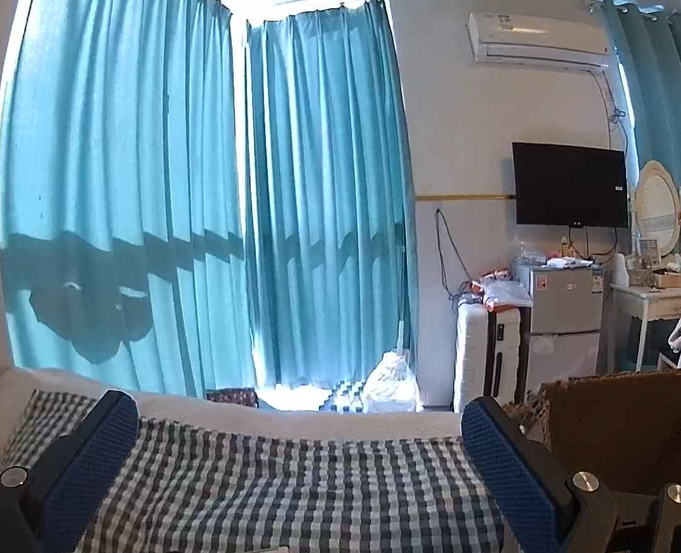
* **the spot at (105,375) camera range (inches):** 38
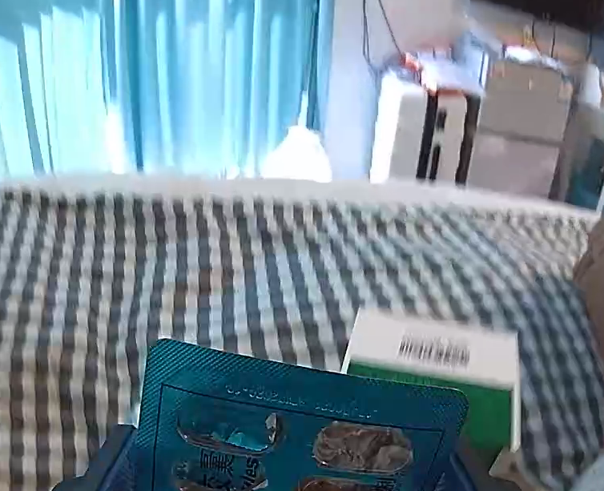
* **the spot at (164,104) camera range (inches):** 83
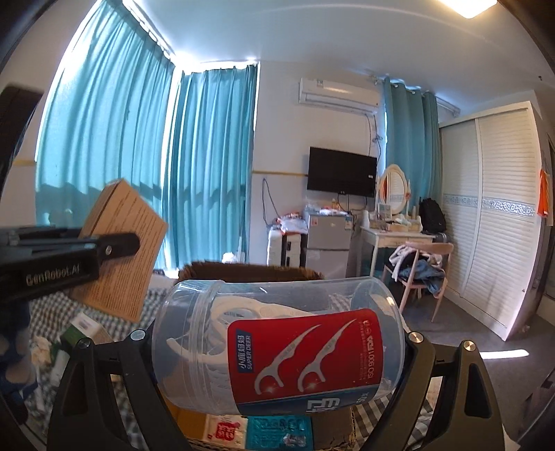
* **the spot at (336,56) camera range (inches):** 63
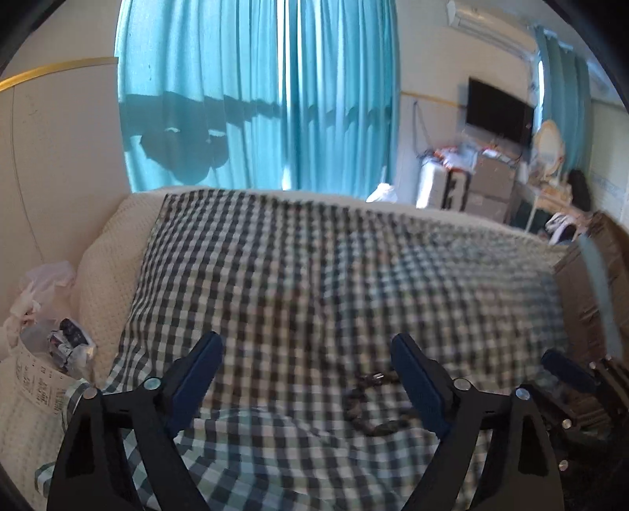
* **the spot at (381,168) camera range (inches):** 75
